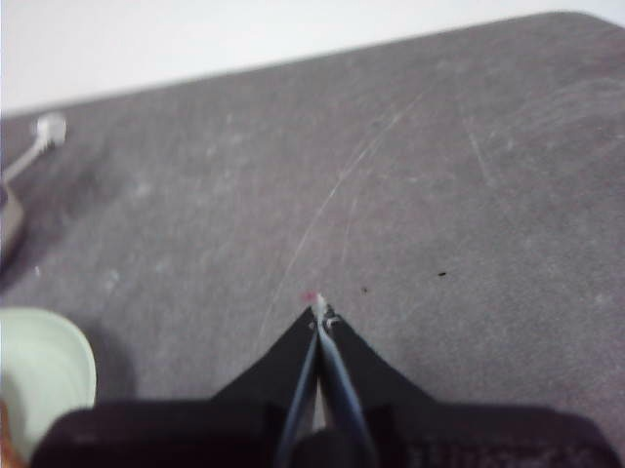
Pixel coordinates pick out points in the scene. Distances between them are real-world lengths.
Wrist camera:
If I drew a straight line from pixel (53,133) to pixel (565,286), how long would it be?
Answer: around 0.606 m
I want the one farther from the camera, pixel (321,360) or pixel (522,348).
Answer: pixel (522,348)
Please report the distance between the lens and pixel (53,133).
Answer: around 0.575 m
